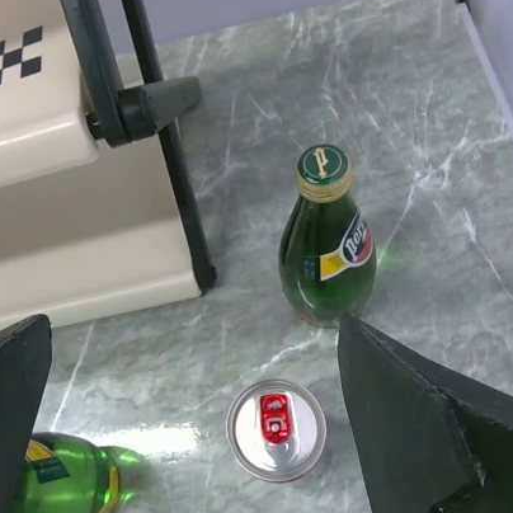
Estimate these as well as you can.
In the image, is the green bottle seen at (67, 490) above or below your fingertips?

Below.

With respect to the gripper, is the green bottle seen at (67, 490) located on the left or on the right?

Left.

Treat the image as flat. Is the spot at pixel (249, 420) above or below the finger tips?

Below.

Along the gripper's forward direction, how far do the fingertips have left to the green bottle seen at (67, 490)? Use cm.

0.9 centimetres.

